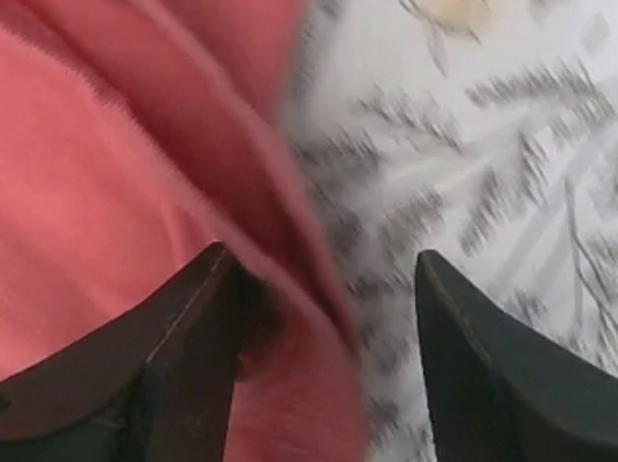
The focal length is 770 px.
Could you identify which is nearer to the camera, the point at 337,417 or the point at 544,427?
the point at 544,427

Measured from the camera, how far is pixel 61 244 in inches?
6.11

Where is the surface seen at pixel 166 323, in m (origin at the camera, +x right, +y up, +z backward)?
(-0.019, -0.012, -0.104)

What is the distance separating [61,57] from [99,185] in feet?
0.08

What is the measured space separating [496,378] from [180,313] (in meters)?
0.04

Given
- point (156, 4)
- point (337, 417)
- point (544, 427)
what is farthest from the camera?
point (337, 417)

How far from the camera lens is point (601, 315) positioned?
0.541 ft

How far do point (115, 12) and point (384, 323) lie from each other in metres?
0.08

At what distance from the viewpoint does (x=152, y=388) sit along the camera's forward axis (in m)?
0.08

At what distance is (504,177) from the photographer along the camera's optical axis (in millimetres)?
156

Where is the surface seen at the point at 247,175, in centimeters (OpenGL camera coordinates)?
(-1.2, 1.1, -15.2)

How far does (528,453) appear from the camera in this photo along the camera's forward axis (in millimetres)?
64

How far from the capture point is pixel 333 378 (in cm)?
16.3

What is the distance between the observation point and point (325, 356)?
16.0 centimetres

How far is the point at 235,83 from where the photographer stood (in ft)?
0.49

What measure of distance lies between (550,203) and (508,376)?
0.267ft

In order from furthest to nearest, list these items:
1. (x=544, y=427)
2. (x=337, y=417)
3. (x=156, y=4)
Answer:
1. (x=337, y=417)
2. (x=156, y=4)
3. (x=544, y=427)

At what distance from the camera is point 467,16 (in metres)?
0.15

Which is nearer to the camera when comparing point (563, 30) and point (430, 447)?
point (563, 30)

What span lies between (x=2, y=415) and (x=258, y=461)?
0.10 meters

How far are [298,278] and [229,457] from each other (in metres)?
0.04

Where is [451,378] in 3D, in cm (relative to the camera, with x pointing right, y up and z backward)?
(1.9, -2.0, -10.4)

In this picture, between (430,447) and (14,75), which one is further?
(430,447)
